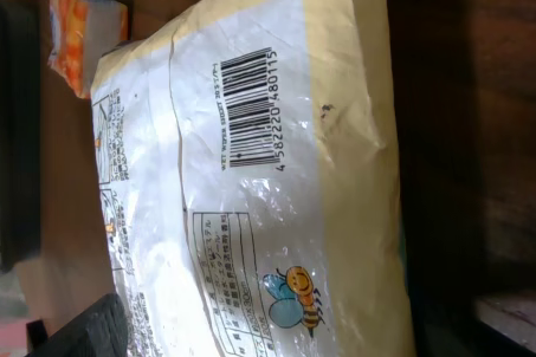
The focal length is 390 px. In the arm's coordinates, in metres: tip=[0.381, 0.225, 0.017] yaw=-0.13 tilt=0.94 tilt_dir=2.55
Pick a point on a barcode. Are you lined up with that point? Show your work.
Barcode: at (249, 105)
Where the gripper would land, going straight down: (249, 316)
Gap right in the picture ≈ 0.004 m
Gap up in the picture ≈ 0.051 m
Picture right, in the arm's axes = (cos(yaw), sin(yaw)) = (cos(-0.13), sin(-0.13)) = (0.992, -0.130)
Picture up, in the arm's axes = (-sin(yaw), cos(yaw)) = (0.130, 0.992)
Move = gap right * picture right + gap up * picture up = 0.004 * (0.992, -0.130) + 0.051 * (0.130, 0.992) = (0.011, 0.050) m
New position = tip + move = (0.381, 0.225) + (0.011, 0.050) = (0.392, 0.275) m
Length of the move = sqrt(0.011^2 + 0.050^2) = 0.051 m
Lined up (within 0.02 m)? 0.051 >= 0.02, so no
